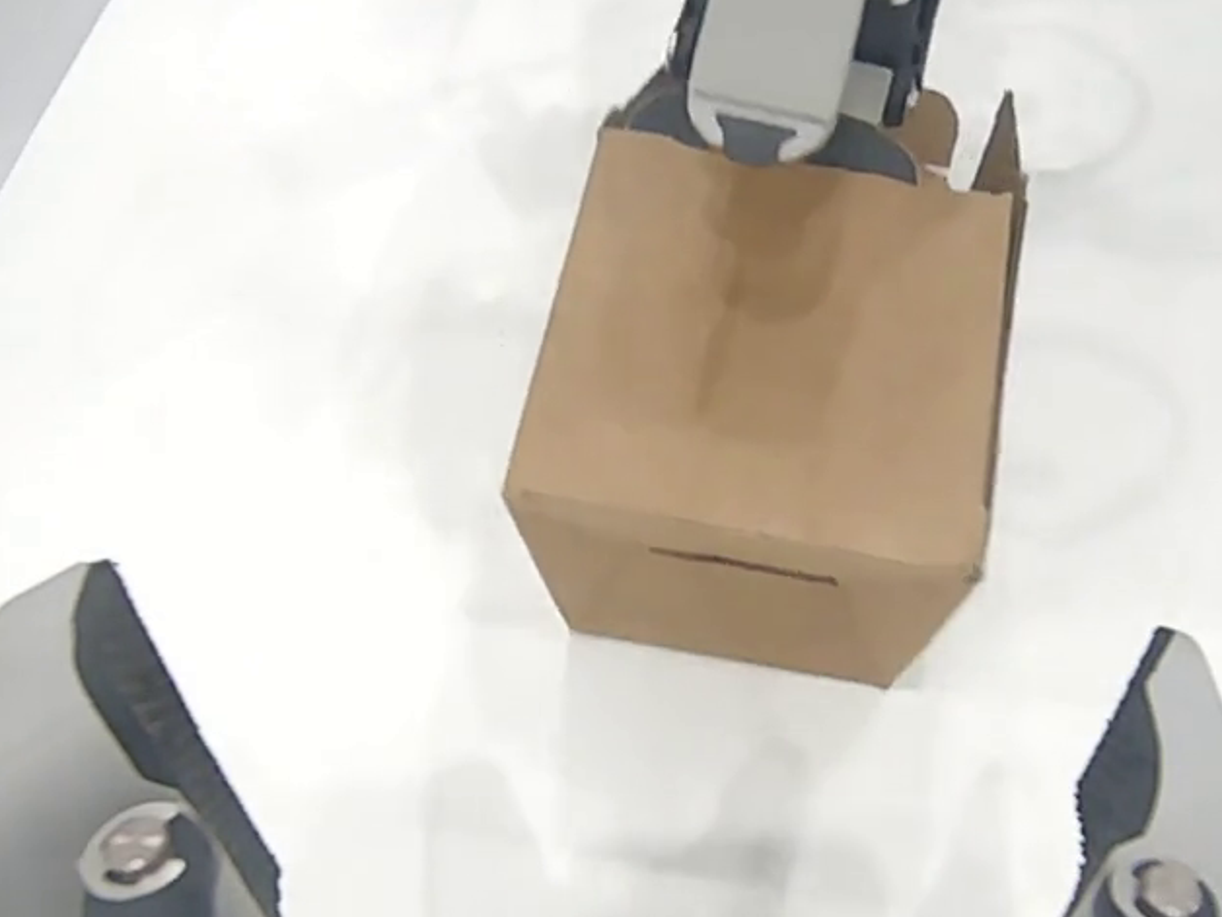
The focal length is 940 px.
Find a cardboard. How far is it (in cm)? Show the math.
Location: (765, 403)
Endpoints: (541, 347), (1002, 398)
Size in pixels = sqrt((1002 - 541)**2 + (398 - 347)**2) = 464 px
Physical size ~ 8.4 cm
Distance = focal length * physical size / size in pixels = 940 * 8.4 / 464 = 17.0 cm
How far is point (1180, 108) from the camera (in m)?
0.30
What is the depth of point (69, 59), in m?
1.29
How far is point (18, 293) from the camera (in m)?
0.28
